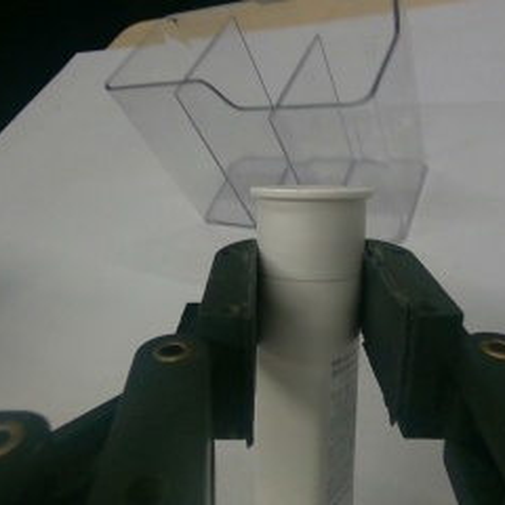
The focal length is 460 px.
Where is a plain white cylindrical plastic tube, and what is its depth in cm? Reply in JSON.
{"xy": [310, 215], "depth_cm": 8.6}
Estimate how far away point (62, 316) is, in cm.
28.5
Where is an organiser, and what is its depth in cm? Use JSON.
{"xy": [266, 123], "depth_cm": 18.3}
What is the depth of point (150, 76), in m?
0.23
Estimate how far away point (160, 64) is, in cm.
23.1
